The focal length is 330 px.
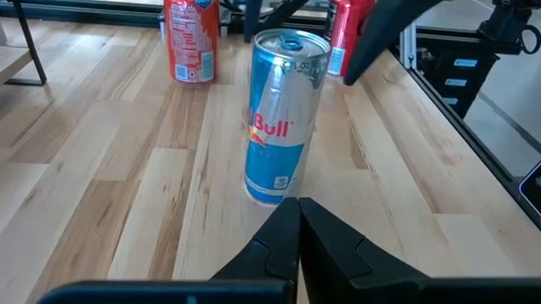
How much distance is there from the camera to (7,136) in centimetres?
32.7

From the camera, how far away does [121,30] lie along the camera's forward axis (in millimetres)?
574

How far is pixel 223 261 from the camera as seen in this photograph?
241 mm

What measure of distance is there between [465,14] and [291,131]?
399.6cm

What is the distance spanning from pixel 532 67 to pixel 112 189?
3623 millimetres

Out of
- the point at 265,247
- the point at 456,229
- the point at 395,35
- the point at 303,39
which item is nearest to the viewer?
the point at 265,247

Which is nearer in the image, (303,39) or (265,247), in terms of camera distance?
(265,247)

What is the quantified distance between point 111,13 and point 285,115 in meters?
0.516

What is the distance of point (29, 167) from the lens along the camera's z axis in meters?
0.297

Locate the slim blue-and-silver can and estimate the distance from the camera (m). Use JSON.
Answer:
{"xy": [283, 118], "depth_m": 0.239}

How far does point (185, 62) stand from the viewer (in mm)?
413

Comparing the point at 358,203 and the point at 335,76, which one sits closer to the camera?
the point at 358,203

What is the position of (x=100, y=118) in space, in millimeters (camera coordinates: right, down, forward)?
(-191, -37, 366)

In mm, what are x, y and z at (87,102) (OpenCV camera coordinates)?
(-219, -59, 389)

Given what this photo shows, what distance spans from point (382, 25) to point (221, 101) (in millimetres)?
264

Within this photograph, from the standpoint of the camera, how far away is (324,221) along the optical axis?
0.085 meters

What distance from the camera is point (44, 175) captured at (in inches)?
11.44

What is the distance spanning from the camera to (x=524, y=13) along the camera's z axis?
0.627m
